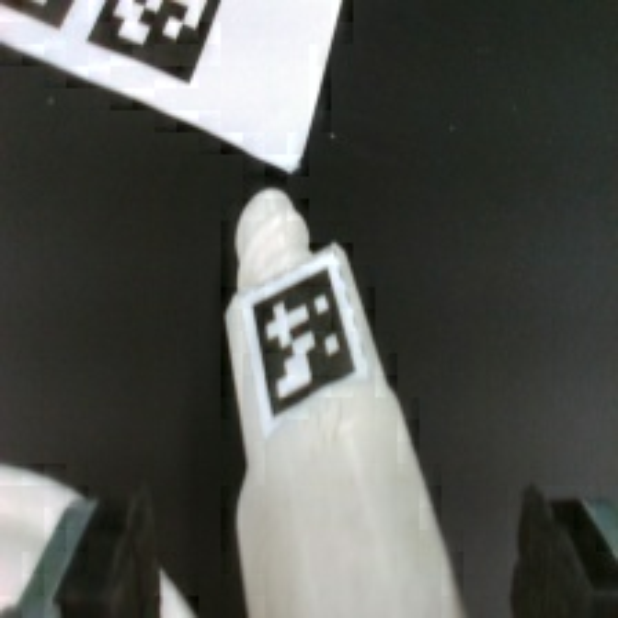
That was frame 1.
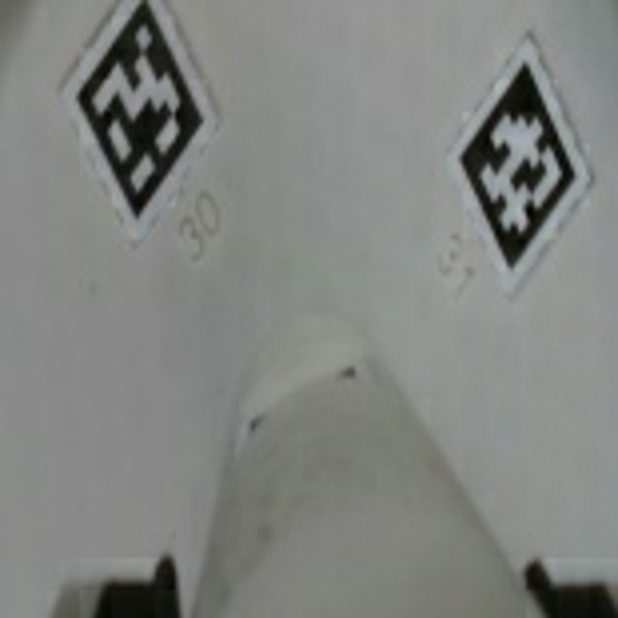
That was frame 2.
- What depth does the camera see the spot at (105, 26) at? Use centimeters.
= 13.9
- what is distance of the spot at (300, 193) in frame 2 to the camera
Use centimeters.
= 14.5
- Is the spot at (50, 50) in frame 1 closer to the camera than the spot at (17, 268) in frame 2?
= No.
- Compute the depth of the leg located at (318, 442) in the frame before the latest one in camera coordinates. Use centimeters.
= 8.7
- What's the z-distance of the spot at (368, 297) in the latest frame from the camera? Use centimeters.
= 14.7
